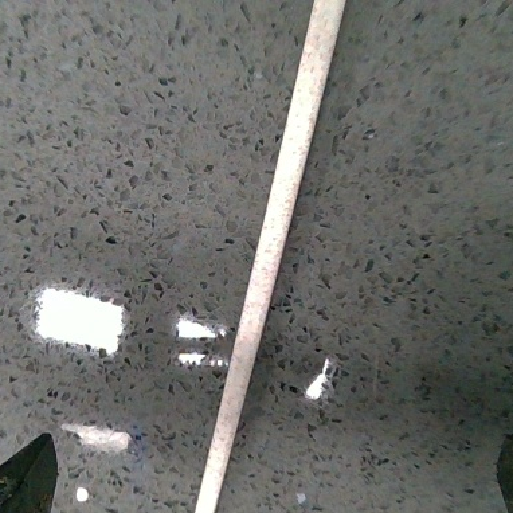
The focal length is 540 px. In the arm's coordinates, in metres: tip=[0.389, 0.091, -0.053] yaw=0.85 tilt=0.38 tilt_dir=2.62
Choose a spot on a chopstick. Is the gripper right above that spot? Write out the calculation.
Chopstick: pixel (259, 294)
Where the gripper would land: (264, 382)
Error right in the image ~ -0.002 m
Error up in the image ~ 0.025 m
Image right, in the arm's axes = (cos(yaw), sin(yaw)) = (cos(0.85), sin(0.85)) = (0.660, 0.751)
Image up, in the arm's axes = (-sin(yaw), cos(yaw)) = (-0.751, 0.660)
Move = error right * image right + error up * image up = -0.002 * (0.660, 0.751) + 0.025 * (-0.751, 0.660) = (-0.020, 0.015) m
Goal = tip + move = (0.389, 0.091) + (-0.020, 0.015) = (0.369, 0.106) m
Distance to move = sqrt((-0.020)**2 + 0.015**2) = 0.025 m
Lined up (within 0.02 m)? 0.025 >= 0.02, so no
